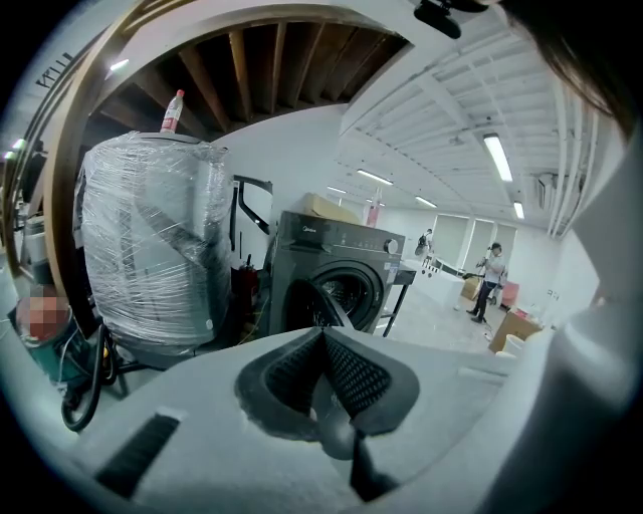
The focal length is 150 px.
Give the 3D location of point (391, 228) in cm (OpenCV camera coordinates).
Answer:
(290.8, -101.6, 595.7)

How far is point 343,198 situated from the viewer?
18.282ft

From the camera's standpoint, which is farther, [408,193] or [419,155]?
[408,193]

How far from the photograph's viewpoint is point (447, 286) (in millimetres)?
2612

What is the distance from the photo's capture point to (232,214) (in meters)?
1.145

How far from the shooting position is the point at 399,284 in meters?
1.311

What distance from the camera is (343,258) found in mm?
597

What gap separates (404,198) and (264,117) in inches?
214.96

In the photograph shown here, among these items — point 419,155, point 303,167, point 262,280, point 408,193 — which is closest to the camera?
point 262,280

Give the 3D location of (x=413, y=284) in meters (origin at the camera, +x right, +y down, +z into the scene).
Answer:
(2.315, 0.806, 3.445)

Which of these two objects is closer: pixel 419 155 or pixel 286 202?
pixel 286 202

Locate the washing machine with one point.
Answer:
(337,286)

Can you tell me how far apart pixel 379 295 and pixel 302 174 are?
1679 mm

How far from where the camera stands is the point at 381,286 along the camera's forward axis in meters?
0.713

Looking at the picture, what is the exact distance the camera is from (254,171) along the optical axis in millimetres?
1551

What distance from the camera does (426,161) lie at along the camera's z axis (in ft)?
8.529

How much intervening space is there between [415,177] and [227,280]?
15.324 ft

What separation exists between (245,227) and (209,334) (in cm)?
91.3
